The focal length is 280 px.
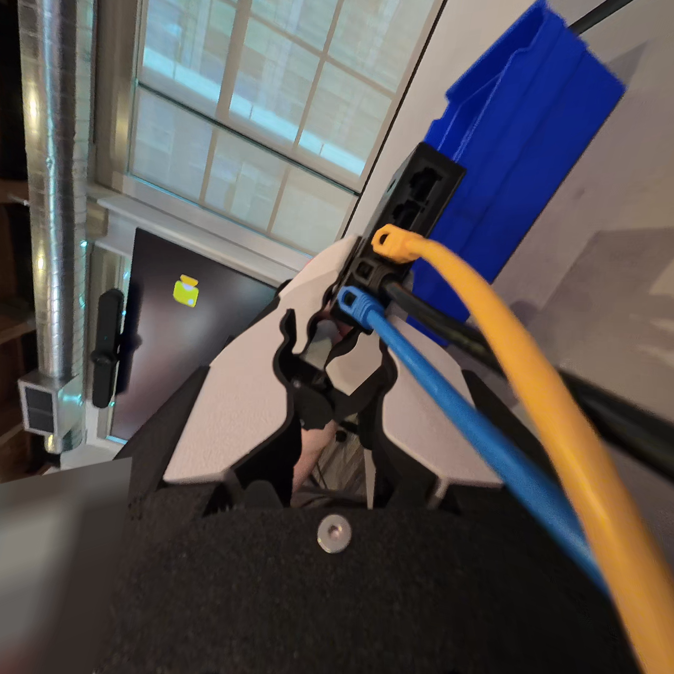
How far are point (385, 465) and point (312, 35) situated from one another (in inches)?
123.58

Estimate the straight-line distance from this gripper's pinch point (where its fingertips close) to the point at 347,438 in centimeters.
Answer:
275.7

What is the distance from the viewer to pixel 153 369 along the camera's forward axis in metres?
1.91

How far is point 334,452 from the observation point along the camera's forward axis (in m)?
2.91

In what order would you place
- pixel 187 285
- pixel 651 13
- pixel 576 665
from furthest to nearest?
pixel 187 285, pixel 651 13, pixel 576 665

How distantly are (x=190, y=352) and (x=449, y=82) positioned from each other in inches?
109.76

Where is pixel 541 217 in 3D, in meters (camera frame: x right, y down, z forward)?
(0.195, -0.114, 0.269)

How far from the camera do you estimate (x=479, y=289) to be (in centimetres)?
6.1

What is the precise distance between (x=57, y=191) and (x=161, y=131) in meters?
1.01

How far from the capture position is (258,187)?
266.1cm

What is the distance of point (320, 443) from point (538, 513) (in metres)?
0.32

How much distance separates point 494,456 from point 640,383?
15.9 cm

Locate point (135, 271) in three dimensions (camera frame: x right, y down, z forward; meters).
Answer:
(-1.162, -0.377, 1.630)

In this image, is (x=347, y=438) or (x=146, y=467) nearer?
(x=146, y=467)

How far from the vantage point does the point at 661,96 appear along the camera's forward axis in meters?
0.20

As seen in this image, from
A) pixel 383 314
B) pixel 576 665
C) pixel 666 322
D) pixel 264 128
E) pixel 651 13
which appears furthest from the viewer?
pixel 264 128

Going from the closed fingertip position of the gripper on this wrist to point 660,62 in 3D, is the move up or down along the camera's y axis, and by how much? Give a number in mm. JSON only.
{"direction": "up", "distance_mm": 194}

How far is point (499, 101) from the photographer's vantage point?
226 mm

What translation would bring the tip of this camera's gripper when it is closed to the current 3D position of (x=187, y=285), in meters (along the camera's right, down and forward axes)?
(-0.878, -0.292, 1.520)

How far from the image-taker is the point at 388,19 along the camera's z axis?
2098 mm

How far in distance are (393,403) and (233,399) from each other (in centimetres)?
4.5

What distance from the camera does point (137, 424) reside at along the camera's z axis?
6.976ft

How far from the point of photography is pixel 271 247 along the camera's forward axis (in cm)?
285.1

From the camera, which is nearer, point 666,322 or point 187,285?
point 666,322

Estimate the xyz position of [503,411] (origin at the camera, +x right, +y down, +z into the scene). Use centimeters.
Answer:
(4.5, 2.0, 7.7)

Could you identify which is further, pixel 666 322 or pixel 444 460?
pixel 666 322

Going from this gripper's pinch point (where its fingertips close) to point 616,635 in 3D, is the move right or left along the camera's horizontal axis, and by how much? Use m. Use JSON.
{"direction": "right", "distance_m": 0.041}
